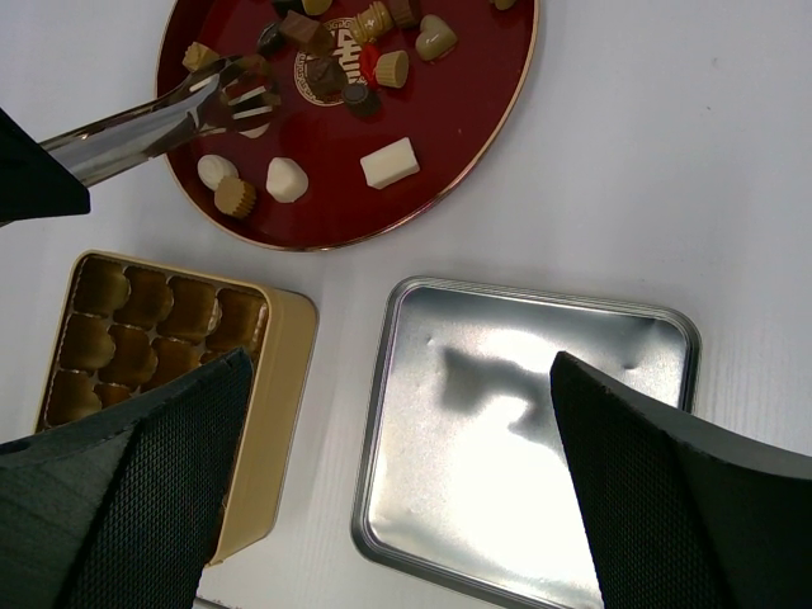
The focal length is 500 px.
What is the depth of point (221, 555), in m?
0.302
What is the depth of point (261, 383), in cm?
30.6
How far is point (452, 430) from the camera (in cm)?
31.6
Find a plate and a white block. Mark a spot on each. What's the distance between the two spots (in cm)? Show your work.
Plate: at (454, 102), depth ≈ 33.7 cm
White block: at (393, 164), depth ≈ 33.0 cm
Gap across the image ≈ 6.1 cm
Depth gap = 33.7 − 33.0 = 0.7 cm
Straight-line distance = √(gap across the image² + depth gap²) = √(6.1² + 0.7²) = 6.1 cm
